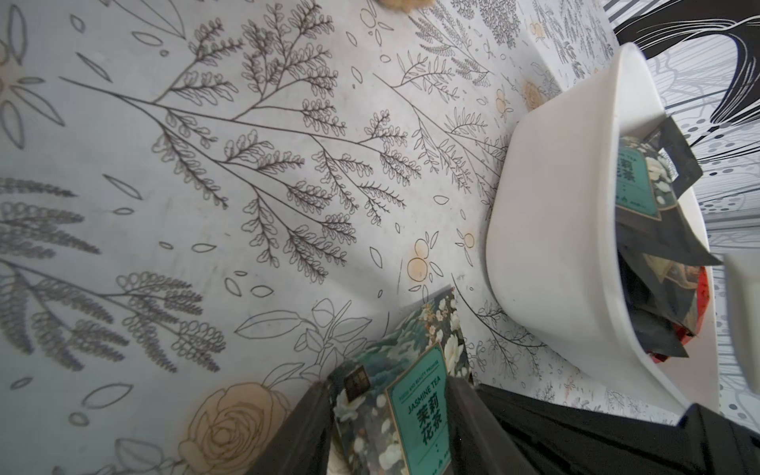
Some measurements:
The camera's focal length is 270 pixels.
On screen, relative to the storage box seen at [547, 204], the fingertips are lower.
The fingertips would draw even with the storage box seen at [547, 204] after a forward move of 5.6 centimeters.
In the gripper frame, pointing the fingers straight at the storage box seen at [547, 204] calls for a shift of 7.6 centimeters right and 4.5 centimeters up.
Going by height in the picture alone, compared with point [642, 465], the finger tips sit higher.
